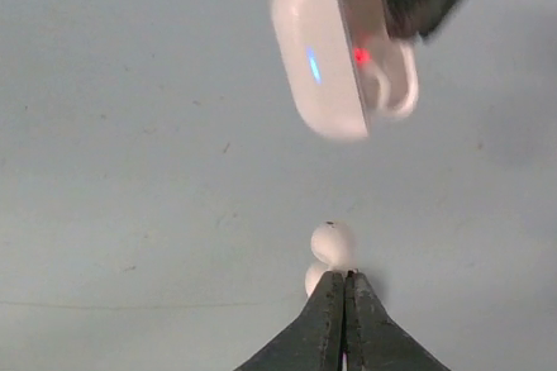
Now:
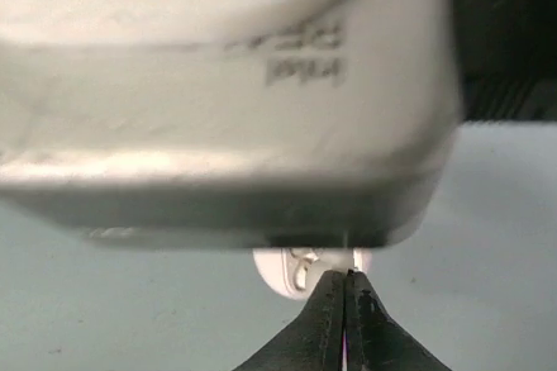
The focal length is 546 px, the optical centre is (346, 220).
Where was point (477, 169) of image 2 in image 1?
[531, 9]
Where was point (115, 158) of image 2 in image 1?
moved
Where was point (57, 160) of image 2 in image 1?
moved
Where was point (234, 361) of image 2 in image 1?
[306, 256]
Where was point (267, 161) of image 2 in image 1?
moved
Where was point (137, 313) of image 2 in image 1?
[199, 221]
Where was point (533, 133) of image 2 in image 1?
out of view
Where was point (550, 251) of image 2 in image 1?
out of view
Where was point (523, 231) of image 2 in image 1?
out of view
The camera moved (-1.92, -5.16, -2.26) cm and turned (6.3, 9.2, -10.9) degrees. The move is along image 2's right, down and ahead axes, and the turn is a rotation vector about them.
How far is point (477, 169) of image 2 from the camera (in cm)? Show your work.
In image 1: (531, 9)
Lens distortion: small
Corrected for the turn = (531, 9) rotated by (-6.3, -9.2, 10.9) degrees = (462, 110)
Disparity in y = 110 - 169 = -59 px
Pixels from centre = 110 - 220 = -110 px
Depth = (focal length * move down - pixels from centre * move ahead) / disparity = (546 * (-5.16) - (-110) * (-2.26)) / (-59) = (-2817.36 - 248.6) / (-59) = -3065.96 / (-59) = 52.0 cm
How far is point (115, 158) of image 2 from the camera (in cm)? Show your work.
In image 1: it moved, so can't triangulate
Depth by eye ≈ 4.1 cm
